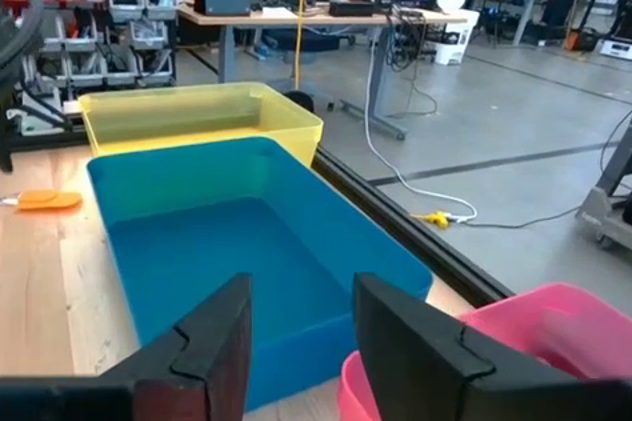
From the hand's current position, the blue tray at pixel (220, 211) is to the left.
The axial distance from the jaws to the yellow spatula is 318 millimeters.
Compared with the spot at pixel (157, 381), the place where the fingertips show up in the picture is higher.
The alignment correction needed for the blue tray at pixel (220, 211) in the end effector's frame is 51 millimeters to the left and 97 millimeters down.
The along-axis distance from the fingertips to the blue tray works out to 326 millimeters.
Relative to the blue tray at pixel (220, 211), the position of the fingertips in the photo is lower.
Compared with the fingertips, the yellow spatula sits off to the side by 236 millimeters to the left.
